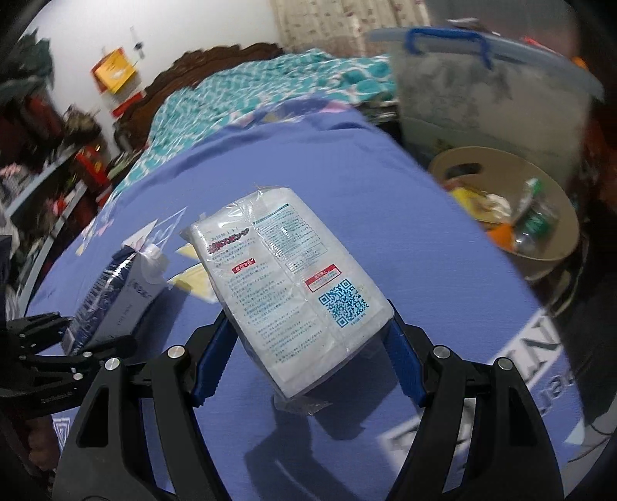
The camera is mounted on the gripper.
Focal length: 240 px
Input: Next: depth of the spot at pixel (212, 54) minus depth of the spot at pixel (187, 298).
Output: About 51.2 in.
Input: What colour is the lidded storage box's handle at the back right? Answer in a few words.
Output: Blue
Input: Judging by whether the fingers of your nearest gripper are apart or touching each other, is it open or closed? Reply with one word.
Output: Open
Input: How far does the camera sit from the spot at pixel (303, 445)?
Output: About 3.8 in.
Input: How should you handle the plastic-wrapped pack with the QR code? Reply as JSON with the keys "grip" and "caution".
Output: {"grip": "gentle, on two opposite sides", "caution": "avoid tearing the plastic wrap or crushing the pack"}
Input: In this image, which is closer: the purple sheet @ (347, 162) or the spot @ (285, 285)?
Output: The spot @ (285, 285).
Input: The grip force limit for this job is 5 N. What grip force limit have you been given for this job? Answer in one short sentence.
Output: My grip force limit is 5 N.
